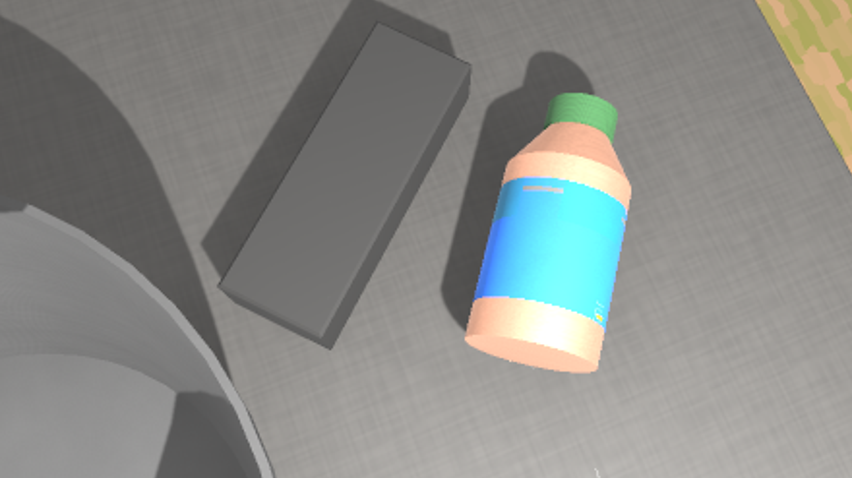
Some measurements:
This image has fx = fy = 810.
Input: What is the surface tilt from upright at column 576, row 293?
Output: approximately 68°
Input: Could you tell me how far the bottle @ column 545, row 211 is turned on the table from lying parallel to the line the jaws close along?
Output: approximately 77°
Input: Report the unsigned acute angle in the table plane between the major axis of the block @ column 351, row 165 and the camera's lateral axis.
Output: approximately 63°
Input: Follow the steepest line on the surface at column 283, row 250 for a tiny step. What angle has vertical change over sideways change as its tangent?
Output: approximately 0°
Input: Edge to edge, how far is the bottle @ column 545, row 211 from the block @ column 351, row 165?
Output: approximately 3.2 cm
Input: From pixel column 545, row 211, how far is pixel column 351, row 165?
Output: approximately 8.2 cm
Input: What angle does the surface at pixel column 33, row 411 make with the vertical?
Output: approximately 90°
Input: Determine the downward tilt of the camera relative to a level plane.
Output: approximately 73°
